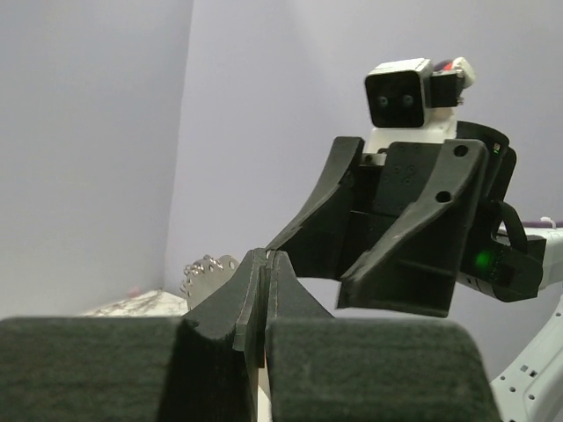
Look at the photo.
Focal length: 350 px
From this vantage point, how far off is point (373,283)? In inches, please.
6.1 inches
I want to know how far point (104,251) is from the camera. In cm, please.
80.1 centimeters
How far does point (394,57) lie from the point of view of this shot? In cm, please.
67.9 centimeters
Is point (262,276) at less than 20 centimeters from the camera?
yep
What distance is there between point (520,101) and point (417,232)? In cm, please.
58.6 centimeters
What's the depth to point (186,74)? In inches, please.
35.4 inches
